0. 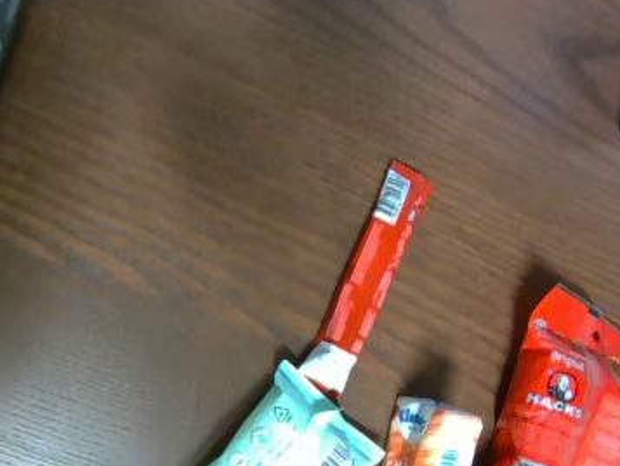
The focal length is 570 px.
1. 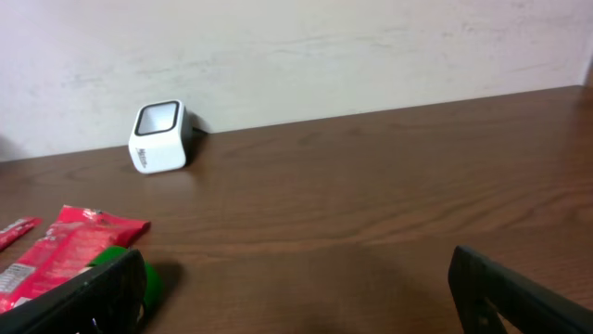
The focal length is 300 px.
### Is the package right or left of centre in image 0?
Right.

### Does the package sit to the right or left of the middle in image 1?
Left.

